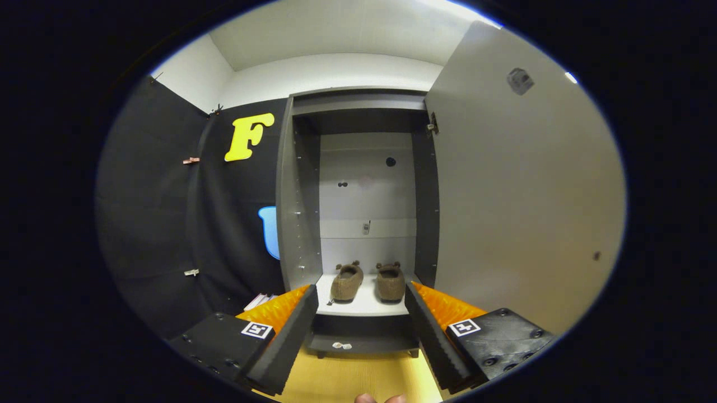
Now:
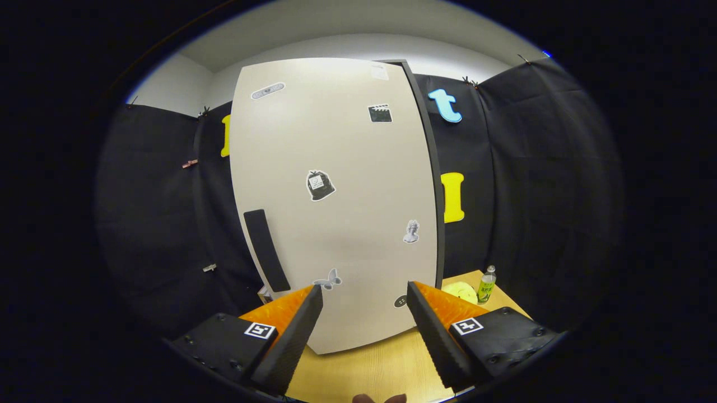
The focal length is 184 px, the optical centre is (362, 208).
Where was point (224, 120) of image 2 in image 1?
[235, 122]
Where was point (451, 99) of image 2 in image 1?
hidden
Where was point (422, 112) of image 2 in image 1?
moved
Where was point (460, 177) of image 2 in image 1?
hidden
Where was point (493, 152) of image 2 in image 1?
hidden
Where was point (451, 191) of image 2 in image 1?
hidden
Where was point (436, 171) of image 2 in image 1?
moved
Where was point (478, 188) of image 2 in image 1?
hidden
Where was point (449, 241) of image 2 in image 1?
hidden
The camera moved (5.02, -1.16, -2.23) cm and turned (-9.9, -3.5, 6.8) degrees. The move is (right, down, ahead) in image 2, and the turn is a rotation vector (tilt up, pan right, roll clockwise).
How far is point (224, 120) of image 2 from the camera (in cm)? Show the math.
Same point in image 1: (235, 122)
Lens distortion: too large to triangulate
Estimated depth ~ 67.3 cm
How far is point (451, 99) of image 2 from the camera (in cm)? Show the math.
Same point in image 1: hidden, so can't triangulate
Estimated depth ~ 82.7 cm
